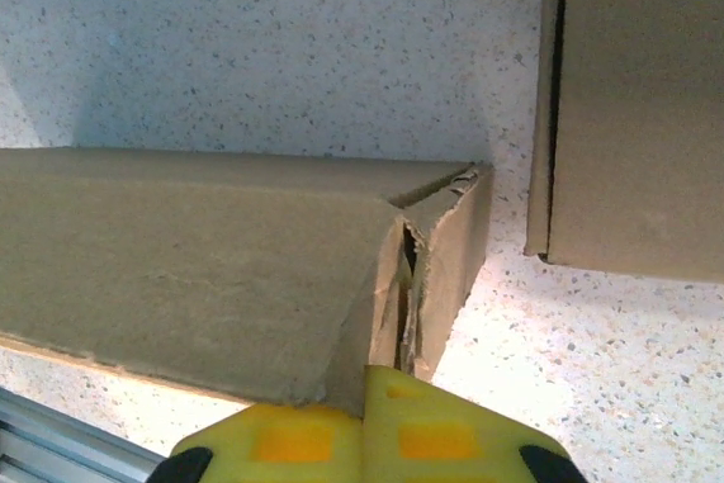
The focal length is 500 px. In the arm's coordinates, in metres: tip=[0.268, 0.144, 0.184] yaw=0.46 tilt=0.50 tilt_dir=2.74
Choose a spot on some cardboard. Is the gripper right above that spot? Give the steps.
Cardboard: pixel (246, 279)
Spot straight below the gripper: (476, 247)
Gap right in the picture ≈ -0.025 m
Gap up in the picture ≈ 0.020 m, after correcting for the viewing angle (in raw pixels, the point is below the landing spot)
Picture right, in the arm's axes = (cos(yaw), sin(yaw)) = (cos(0.46), sin(0.46)) = (0.896, 0.444)
Picture up, in the arm's axes = (-sin(yaw), cos(yaw)) = (-0.444, 0.896)
Move = gap right · picture right + gap up · picture up = -0.025 · (0.896, 0.444) + 0.020 · (-0.444, 0.896) = (-0.031, 0.007) m
New position = tip + move = (0.268, 0.144) + (-0.031, 0.007) = (0.237, 0.151) m
Distance to move = √((-0.031)² + 0.007²) = 0.032 m
Lined up (within 0.02 m)? 0.032 ≥ 0.02, so no
